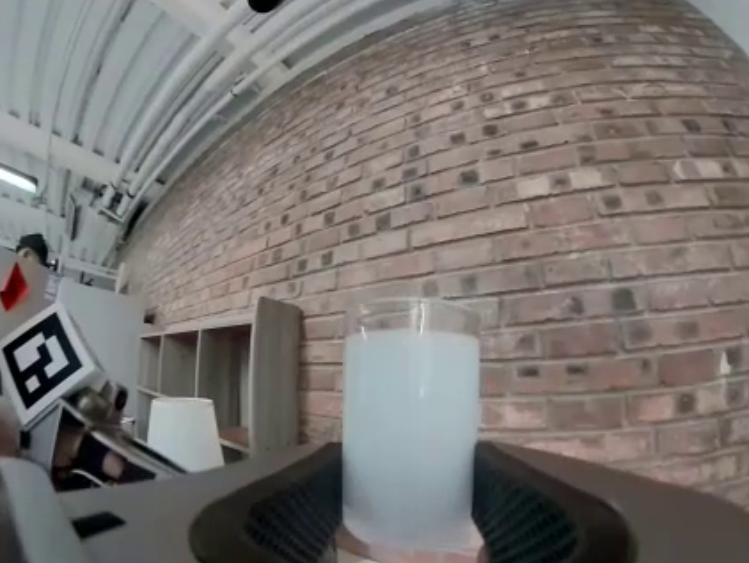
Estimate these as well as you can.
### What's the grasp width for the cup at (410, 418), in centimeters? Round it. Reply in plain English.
The breadth of the cup at (410, 418) is about 5 centimeters.

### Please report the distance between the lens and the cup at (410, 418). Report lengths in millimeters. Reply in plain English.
Measured from the camera, the cup at (410, 418) is 83 millimeters away.

